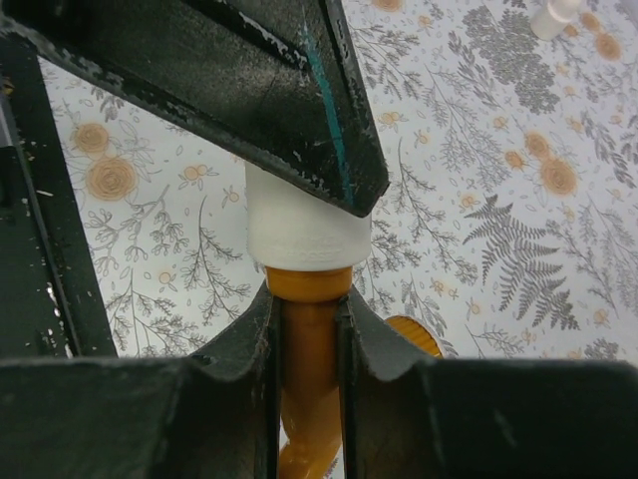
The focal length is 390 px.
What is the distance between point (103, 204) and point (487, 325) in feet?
1.167

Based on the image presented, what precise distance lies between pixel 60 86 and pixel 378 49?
308 millimetres

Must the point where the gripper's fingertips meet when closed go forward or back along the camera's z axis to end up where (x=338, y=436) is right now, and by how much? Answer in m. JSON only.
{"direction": "back", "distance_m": 0.022}

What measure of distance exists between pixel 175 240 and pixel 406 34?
33.3cm

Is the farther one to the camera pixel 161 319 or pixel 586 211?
pixel 586 211

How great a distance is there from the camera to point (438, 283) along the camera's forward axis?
1.191 feet

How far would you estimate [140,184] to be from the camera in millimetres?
328

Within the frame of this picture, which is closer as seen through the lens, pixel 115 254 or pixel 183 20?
pixel 183 20

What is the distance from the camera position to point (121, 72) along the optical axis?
7.5 centimetres

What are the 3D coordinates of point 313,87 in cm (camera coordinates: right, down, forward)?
(-0.1, -3.3, 8.4)

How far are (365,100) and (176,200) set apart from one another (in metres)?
0.277

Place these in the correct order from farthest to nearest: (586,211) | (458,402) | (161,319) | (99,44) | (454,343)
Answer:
(586,211) → (454,343) → (161,319) → (99,44) → (458,402)

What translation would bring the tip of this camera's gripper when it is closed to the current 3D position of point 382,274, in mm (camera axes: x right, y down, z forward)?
(61, 13, 205)

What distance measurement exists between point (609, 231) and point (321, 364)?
442mm

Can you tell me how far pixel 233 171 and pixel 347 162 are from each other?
0.901ft

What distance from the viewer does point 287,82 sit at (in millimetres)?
83

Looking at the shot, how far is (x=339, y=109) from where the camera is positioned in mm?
86

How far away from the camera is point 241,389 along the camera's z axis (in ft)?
0.202

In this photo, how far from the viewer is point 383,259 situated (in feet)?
1.173

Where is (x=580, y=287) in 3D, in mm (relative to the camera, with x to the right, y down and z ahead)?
(269, 48, 395)

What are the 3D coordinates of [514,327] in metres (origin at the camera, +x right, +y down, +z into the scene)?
(0.188, 0.083, 0.369)

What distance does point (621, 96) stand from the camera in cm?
47.8

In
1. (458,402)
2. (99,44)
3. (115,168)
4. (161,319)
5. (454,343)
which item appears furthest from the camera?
(454,343)

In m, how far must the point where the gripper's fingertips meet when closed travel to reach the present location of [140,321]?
0.209

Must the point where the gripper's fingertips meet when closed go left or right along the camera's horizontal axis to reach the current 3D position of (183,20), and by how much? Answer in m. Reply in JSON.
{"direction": "left", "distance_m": 0.024}

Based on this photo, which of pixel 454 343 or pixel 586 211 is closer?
pixel 454 343

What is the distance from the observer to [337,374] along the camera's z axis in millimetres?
121
